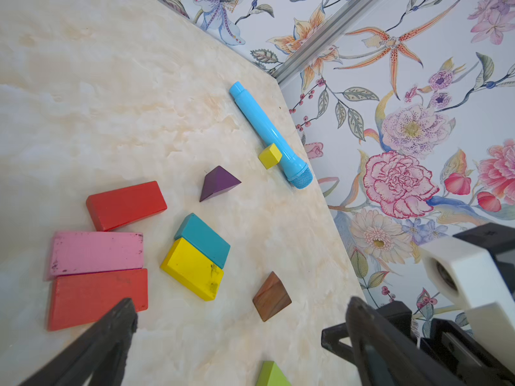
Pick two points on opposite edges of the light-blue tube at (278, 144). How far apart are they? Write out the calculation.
Physical size ≈ 23.2 cm
Edge pixels: (236, 82), (307, 186)
Size in the image = √((307 − 236)² + (186 − 82)²) = 126 px
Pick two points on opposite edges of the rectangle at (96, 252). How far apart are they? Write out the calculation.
Physical size ≈ 2.7 cm
Edge pixels: (95, 232), (97, 271)
Size in the image = √((97 − 95)² + (271 − 232)²) = 39 px
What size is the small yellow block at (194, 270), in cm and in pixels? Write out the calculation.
Physical size ≈ 6.2 cm
Edge pixels: (169, 251), (218, 288)
Size in the image = √((218 − 169)² + (288 − 251)²) = 61 px
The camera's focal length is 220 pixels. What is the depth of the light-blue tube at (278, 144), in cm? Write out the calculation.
Distance = focal length × physical size / size in the image = 220 × 23.2 / 126 = 40.5 cm
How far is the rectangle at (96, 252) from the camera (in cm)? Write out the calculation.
Distance = focal length × physical size / size in the image = 220 × 2.7 / 39 = 15.2 cm
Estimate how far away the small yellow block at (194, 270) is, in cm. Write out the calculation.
Distance = focal length × physical size / size in the image = 220 × 6.2 / 61 = 22.4 cm
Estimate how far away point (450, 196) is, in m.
0.45
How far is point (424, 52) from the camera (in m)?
0.48
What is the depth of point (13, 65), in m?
0.18
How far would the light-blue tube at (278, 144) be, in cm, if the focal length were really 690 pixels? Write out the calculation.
Distance = focal length × physical size / size in the image = 690 × 23.2 / 126 = 127.0 cm
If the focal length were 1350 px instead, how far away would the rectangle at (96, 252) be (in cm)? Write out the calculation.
Distance = focal length × physical size / size in the image = 1350 × 2.7 / 39 = 93.5 cm
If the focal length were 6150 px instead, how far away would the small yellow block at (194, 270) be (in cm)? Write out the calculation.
Distance = focal length × physical size / size in the image = 6150 × 6.2 / 61 = 625.1 cm
